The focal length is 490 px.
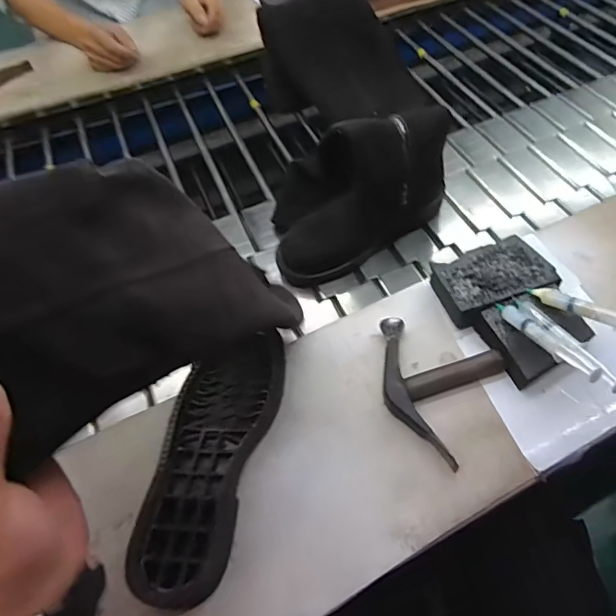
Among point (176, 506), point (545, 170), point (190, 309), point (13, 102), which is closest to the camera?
point (190, 309)

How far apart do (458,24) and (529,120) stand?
382 millimetres

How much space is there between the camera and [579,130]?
0.80 metres

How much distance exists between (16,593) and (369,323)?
1.305 ft

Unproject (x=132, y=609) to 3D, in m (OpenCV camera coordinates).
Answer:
(-0.142, 0.248, 0.440)

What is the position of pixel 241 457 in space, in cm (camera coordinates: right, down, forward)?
(-6.1, 14.2, 48.9)

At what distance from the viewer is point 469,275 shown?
550 mm

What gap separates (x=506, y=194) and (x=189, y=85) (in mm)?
684

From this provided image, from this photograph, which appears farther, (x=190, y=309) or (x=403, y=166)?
(x=403, y=166)

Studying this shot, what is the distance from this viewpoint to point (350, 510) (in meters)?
0.47

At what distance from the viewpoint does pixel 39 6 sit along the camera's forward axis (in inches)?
39.96

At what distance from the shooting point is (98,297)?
0.30 metres

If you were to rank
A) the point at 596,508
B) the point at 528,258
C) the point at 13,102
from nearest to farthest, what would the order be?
the point at 528,258 → the point at 13,102 → the point at 596,508

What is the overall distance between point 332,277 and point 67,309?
42.2 cm

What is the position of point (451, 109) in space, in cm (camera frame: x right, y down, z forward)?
(27.5, -38.0, 87.8)

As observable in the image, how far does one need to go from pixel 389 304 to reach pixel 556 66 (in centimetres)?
73.4

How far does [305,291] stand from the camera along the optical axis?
0.68 m

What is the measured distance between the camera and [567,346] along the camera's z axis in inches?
17.37

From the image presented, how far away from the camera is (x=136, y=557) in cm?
43.5

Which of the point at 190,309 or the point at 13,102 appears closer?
the point at 190,309

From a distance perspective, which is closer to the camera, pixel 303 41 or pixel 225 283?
pixel 225 283

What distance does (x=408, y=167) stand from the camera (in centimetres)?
60.0

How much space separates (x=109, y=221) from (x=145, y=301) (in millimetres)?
52
